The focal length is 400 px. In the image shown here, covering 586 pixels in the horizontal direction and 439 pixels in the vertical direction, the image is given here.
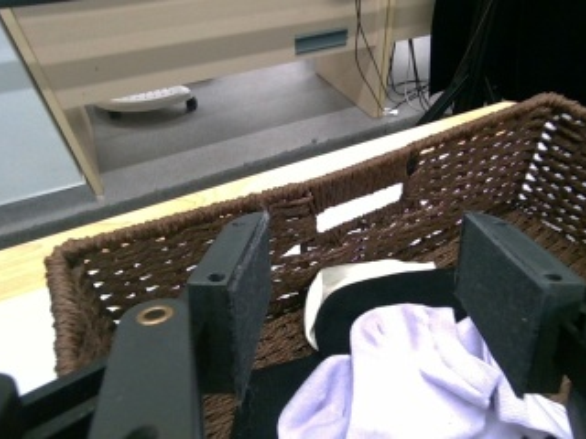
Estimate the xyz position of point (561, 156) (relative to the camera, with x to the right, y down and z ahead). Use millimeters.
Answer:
(231, -54, 323)

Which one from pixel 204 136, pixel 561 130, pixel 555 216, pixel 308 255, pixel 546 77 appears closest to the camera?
pixel 308 255

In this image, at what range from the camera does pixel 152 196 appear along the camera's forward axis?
1394 millimetres

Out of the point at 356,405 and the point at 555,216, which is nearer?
the point at 356,405

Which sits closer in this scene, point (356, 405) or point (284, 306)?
point (356, 405)

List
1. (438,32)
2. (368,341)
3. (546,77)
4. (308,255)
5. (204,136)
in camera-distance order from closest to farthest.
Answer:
(368,341)
(308,255)
(546,77)
(438,32)
(204,136)

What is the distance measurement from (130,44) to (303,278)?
1.184 m

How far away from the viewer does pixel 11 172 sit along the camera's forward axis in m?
1.277

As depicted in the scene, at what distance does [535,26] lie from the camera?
4.310ft

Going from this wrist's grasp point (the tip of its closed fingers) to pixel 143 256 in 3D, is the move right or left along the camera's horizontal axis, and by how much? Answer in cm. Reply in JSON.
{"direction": "left", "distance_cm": 10.5}

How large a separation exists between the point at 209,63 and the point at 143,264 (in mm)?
1248

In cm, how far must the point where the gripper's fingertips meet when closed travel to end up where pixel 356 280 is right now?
19.7

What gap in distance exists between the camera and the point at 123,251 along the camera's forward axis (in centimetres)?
22.8

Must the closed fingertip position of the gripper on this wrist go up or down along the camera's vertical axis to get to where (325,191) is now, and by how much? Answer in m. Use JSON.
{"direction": "up", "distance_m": 0.026}

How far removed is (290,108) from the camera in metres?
1.825

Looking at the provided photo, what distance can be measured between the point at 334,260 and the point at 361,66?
1.500 m

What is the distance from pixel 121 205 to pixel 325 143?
2.567 feet

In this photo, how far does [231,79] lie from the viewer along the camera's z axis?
208.2 cm

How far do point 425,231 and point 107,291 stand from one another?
0.813 ft

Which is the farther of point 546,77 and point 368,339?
point 546,77

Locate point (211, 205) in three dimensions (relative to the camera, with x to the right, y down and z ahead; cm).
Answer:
(-4.8, -0.8, 24.1)

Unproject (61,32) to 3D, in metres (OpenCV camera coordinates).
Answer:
(-0.636, -0.518, 1.131)

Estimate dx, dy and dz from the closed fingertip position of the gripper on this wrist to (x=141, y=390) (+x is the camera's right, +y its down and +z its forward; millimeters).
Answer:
(-38, 16, -59)

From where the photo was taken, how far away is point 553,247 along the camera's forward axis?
1.113 ft

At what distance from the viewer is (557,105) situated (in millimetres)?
312

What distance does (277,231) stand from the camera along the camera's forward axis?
0.270 meters

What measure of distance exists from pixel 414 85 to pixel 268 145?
73.1 centimetres
